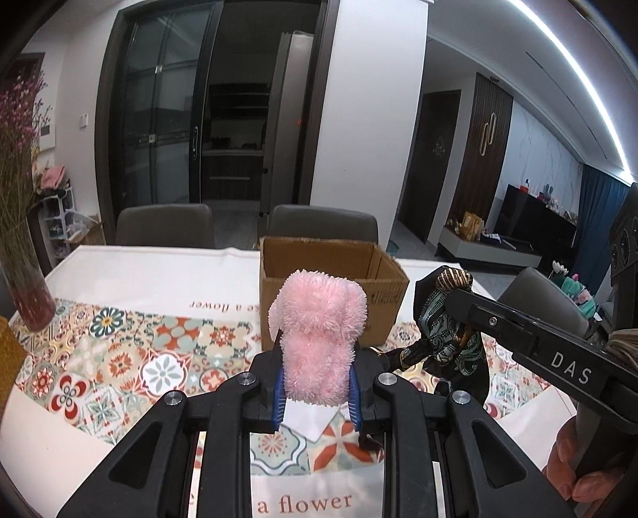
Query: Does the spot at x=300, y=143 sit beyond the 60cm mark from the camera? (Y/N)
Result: Y.
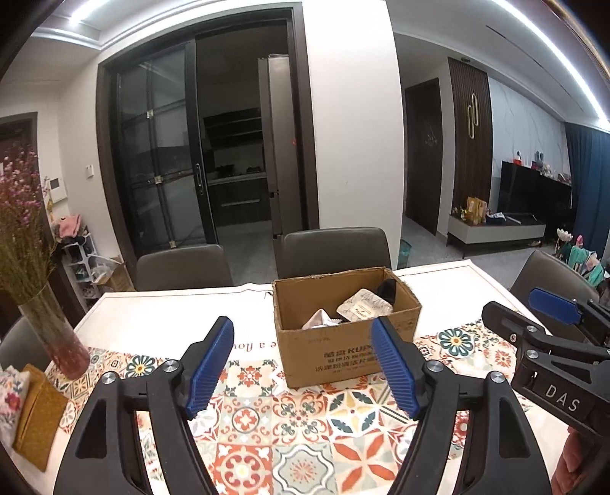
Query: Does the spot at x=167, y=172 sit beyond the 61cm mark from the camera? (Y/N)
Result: Y.
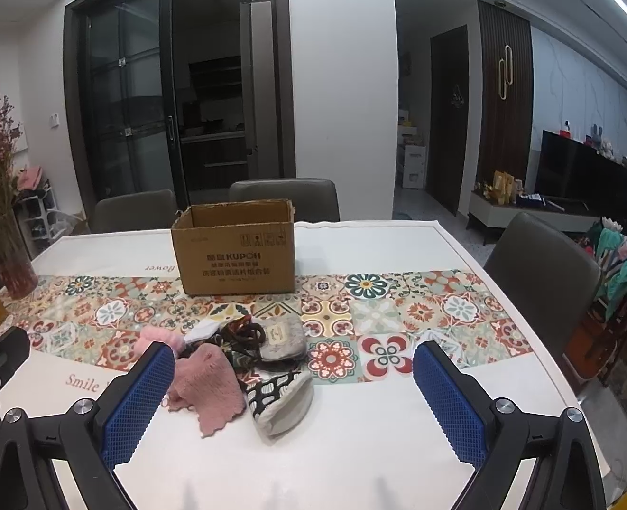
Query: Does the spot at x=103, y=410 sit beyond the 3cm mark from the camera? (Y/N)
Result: Y.
